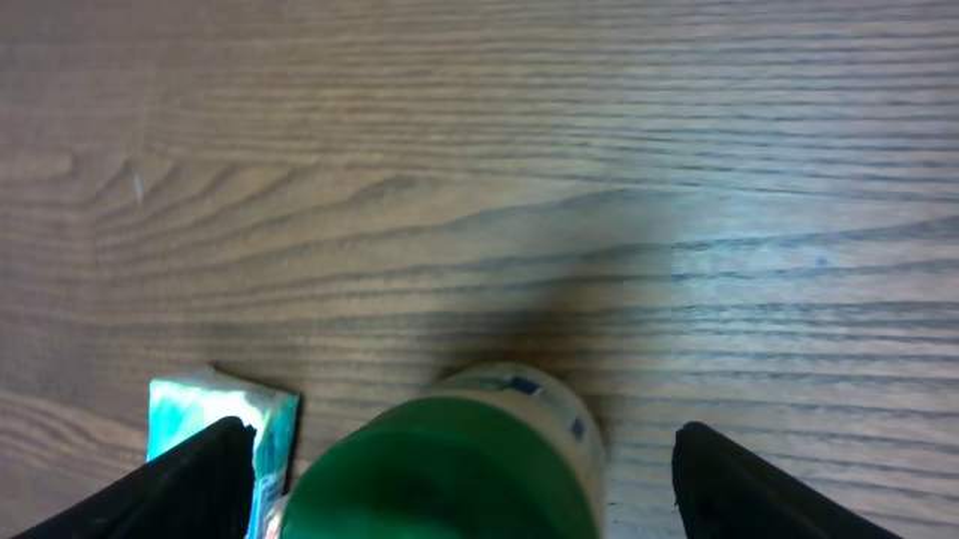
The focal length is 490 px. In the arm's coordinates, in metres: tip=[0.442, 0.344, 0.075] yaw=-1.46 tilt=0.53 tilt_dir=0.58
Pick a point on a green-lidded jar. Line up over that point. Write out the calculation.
Green-lidded jar: at (474, 463)
Where the gripper would land: (474, 445)
Offset right in the picture ~ 0.002 m
Offset up in the picture ~ -0.001 m
Picture right, in the arm's axes = (cos(yaw), sin(yaw)) = (cos(-1.46), sin(-1.46)) = (0.111, -0.994)
Picture up, in the arm's axes = (-sin(yaw), cos(yaw)) = (0.994, 0.111)
Move = offset right * picture right + offset up * picture up = 0.002 * (0.111, -0.994) + (-0.001) * (0.994, 0.111) = (-0.001, -0.002) m
Goal = tip + move = (0.442, 0.344) + (-0.001, -0.002) = (0.441, 0.342) m
Length of the move = sqrt((-0.001)**2 + (-0.002)**2) = 0.002 m
Lined up to begin with (within 0.02 m)? 0.002 < 0.02, so yes
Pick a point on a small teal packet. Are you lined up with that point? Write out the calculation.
Small teal packet: at (198, 397)
Where the gripper would land: (474, 445)
Offset right in the picture ~ -0.117 m
Offset up in the picture ~ -0.009 m (as if seen from straight overhead; perspective puts the point's pixel above the landing spot)
Picture right, in the arm's axes = (cos(yaw), sin(yaw)) = (cos(-1.46), sin(-1.46)) = (0.111, -0.994)
Picture up, in the arm's axes = (-sin(yaw), cos(yaw)) = (0.994, 0.111)
Move = offset right * picture right + offset up * picture up = -0.117 * (0.111, -0.994) + (-0.009) * (0.994, 0.111) = (-0.022, 0.115) m
Goal = tip + move = (0.442, 0.344) + (-0.022, 0.115) = (0.420, 0.459) m
Length of the move = sqrt((-0.022)**2 + 0.115**2) = 0.117 m
Lined up (within 0.02 m)? 0.117 >= 0.02, so no
